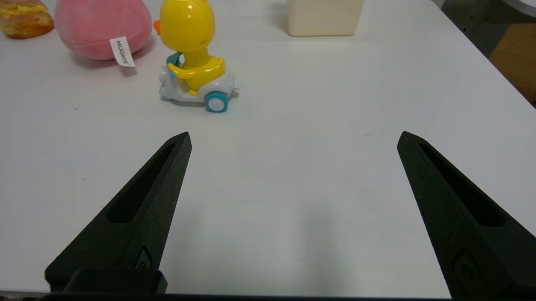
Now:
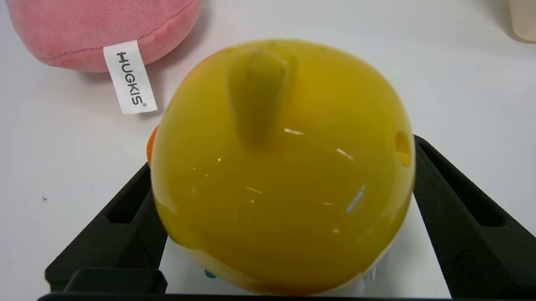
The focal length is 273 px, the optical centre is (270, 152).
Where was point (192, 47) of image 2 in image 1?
[148, 51]
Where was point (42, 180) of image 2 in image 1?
[72, 103]
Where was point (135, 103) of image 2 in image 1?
[125, 63]
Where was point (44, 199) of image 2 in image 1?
[75, 109]
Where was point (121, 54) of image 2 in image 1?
[118, 41]
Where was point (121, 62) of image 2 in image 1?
[118, 45]
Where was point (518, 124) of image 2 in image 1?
[293, 58]
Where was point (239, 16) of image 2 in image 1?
hidden
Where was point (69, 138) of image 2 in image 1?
[83, 88]
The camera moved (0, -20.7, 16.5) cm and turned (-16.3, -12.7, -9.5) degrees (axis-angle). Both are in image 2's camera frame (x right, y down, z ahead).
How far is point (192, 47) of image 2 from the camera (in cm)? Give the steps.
In image 1: (148, 51)
Lens distortion: small
With the camera's turn undone = (148, 51) rotated by (16.3, 12.7, 9.5) degrees = (227, -56)
Disparity in y = -56 − 47 = -103 px
Pixels from centre = -56 − 152 = -208 px
Depth = (focal length × move down − pixels from centre × move ahead) / disparity = (273 × (-20.7) − (-208) × 16.5) / (-103) = (-5651.1 − (-3432)) / (-103) = -2219.1 / (-103) = 21.5 cm
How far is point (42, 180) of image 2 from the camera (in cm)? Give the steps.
In image 1: (72, 103)
Lens distortion: small
With the camera's turn undone = (72, 103) rotated by (16.3, 12.7, 9.5) degrees = (154, 0)
Disparity in y = 0 − 180 = -180 px
Pixels from centre = 0 − 152 = -152 px
Depth = (focal length × move down − pixels from centre × move ahead) / disparity = (273 × (-20.7) − (-152) × 16.5) / (-180) = (-5651.1 − (-2508)) / (-180) = -3143.1 / (-180) = 17.5 cm
